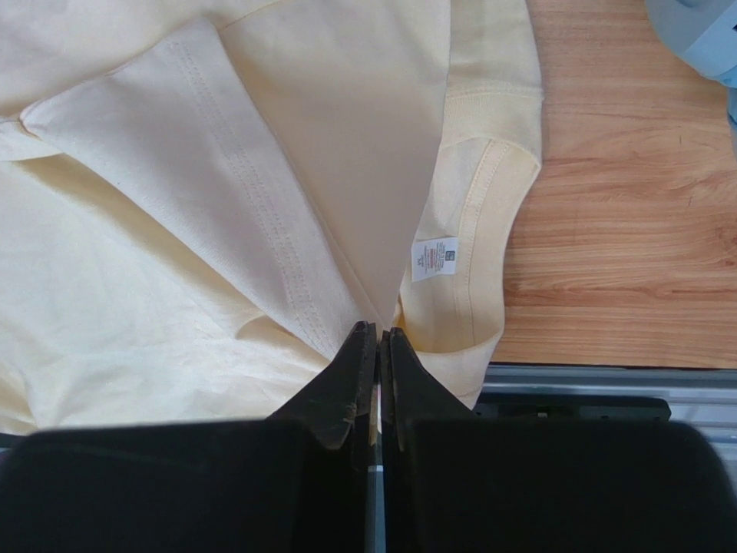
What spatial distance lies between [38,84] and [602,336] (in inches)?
15.40

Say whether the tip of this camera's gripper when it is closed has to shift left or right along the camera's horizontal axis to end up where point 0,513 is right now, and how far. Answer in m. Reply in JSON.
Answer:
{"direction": "left", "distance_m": 0.027}

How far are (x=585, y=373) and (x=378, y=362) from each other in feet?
1.04

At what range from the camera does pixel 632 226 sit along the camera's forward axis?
295 mm

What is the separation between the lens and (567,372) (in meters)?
0.38

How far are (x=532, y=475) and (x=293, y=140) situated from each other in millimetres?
262

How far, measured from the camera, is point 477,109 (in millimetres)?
258

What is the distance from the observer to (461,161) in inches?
10.94

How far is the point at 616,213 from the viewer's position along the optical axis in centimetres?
29.1

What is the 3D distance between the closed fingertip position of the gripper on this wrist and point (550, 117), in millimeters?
177

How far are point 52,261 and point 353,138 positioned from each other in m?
0.25

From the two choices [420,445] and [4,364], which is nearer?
[420,445]

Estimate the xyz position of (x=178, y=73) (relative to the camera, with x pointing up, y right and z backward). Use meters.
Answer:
(0.107, -0.100, -0.262)

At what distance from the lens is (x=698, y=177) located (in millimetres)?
272

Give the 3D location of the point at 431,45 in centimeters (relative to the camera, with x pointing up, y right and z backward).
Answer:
(11.4, 3.1, -24.2)

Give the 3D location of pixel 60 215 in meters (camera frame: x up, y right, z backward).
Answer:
(0.041, -0.208, -0.338)

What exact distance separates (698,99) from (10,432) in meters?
0.61

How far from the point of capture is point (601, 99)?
0.826 feet

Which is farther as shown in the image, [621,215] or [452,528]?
[621,215]

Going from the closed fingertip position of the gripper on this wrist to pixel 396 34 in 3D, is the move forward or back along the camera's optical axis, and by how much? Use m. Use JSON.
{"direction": "forward", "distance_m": 0.092}

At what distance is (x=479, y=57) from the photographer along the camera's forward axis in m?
0.24

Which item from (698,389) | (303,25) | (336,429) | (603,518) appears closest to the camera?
(603,518)

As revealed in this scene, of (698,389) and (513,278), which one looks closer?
(513,278)

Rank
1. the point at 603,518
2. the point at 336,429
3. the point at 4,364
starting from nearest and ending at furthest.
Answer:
the point at 603,518 < the point at 336,429 < the point at 4,364

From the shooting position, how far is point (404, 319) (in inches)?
13.11

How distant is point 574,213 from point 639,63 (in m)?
0.09

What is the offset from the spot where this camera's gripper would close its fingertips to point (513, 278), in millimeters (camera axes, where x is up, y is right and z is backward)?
(15, 93, -178)
